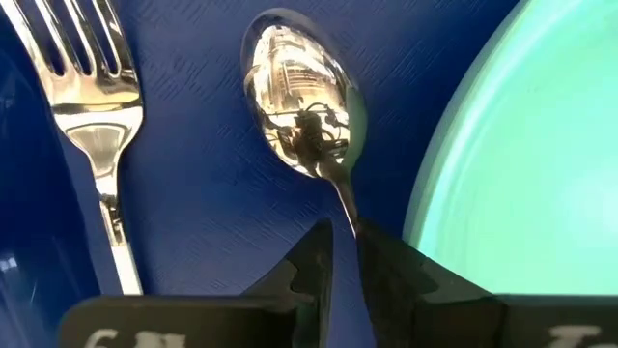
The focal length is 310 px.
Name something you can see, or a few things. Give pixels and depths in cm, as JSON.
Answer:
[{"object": "silver metal fork", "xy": [92, 106], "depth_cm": 9.2}, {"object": "silver metal spoon", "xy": [298, 101], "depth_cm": 9.7}]

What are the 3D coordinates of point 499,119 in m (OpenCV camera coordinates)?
(0.067, -0.021, 0.111)

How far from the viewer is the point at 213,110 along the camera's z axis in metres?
0.10

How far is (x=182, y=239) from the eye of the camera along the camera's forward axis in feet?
0.36

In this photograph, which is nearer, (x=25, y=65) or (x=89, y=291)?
(x=25, y=65)

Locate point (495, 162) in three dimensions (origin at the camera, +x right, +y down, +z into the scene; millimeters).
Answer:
(69, -5, 117)

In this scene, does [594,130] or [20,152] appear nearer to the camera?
[20,152]

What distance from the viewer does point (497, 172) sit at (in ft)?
0.39

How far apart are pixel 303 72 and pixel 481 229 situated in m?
0.09

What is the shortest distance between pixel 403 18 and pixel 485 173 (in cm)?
6.4

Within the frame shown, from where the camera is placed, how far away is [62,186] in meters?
0.10

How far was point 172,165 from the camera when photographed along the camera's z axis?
3.99 inches

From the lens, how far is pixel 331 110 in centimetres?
9.7

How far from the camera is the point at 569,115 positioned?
115mm

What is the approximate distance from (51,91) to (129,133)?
0.02 metres

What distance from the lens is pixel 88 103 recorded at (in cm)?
9.1

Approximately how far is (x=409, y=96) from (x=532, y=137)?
5.1 cm
